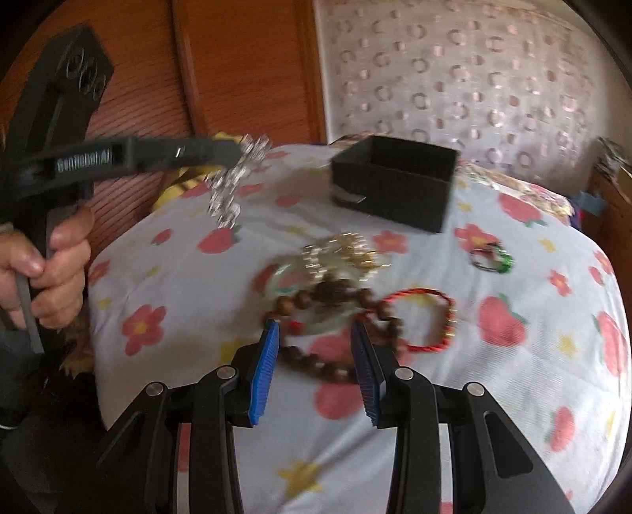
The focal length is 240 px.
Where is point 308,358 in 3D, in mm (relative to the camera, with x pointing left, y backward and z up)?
(4, -138, -55)

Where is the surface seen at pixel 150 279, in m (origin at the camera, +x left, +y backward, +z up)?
(0.173, -0.215, -0.014)

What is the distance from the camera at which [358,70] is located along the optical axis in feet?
5.210

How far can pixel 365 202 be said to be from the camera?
24.6 cm

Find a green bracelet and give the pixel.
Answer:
[492,259]

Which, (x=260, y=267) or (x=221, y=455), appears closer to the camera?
(x=221, y=455)

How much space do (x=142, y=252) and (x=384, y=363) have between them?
0.998 feet

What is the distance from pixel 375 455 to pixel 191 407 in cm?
9.6

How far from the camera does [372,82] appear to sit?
5.262 feet

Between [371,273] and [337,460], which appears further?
[371,273]

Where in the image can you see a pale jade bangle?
[277, 282]

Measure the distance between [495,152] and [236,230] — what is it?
207.9 centimetres

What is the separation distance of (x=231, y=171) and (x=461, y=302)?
0.607 feet

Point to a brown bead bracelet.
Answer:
(326, 301)

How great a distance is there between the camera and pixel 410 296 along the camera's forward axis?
0.172 m

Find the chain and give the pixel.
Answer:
(231,186)

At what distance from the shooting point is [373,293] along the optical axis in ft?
0.584

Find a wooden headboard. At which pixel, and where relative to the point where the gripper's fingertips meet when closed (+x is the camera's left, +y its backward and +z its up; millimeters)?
[221,71], offset (363, -537, 795)

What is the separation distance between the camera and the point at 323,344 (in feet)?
0.500

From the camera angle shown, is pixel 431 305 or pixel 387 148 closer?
pixel 431 305

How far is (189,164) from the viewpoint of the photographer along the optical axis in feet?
0.380

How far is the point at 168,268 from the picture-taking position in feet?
0.737

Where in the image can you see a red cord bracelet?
(431, 316)
